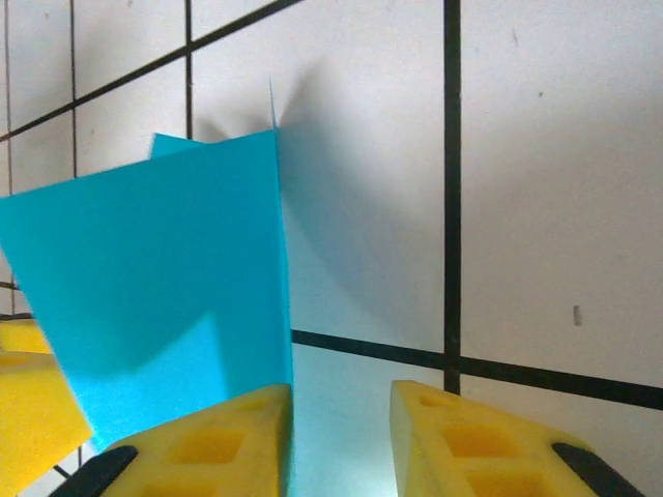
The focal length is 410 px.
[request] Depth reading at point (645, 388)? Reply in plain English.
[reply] Seen from the camera, point (645, 388) lies at a depth of 7.3 cm.
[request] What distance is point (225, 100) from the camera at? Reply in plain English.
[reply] The camera sees point (225, 100) at a depth of 13.9 cm.
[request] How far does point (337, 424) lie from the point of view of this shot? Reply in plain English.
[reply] Relative to the camera, point (337, 424) sits at a depth of 11.3 cm.
